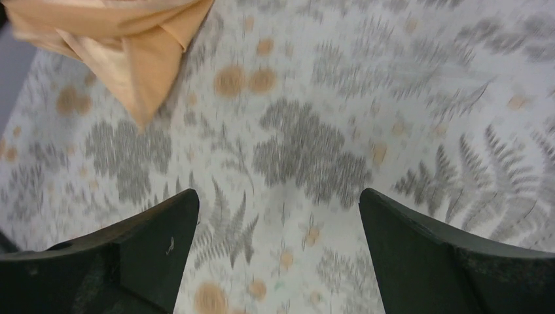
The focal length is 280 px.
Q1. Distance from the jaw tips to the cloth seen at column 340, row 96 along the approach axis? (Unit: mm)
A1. 138 millimetres

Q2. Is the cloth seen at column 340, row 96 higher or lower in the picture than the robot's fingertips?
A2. higher

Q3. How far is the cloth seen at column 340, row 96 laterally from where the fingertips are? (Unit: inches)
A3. right: 2.3 inches

